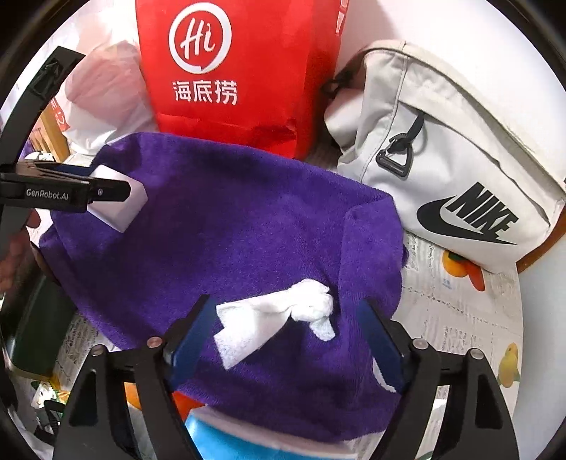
Less than 8 centimetres from the camera: is that where the point at x=360, y=222 is?
=> No.
how far away is the point at x=392, y=192 from the camera in this shot
(in centimetres)
=> 19 centimetres.
In this photo, does the point at x=156, y=316 lie less than 7 centimetres from the point the shot was taken from?
=> No.
Is the point at x=327, y=402 nearer the camera than the point at x=292, y=370, or is it the reverse?
=> The point at x=327, y=402.
How far back from the lens is the point at x=314, y=204 in centimetres?
=> 21 centimetres.
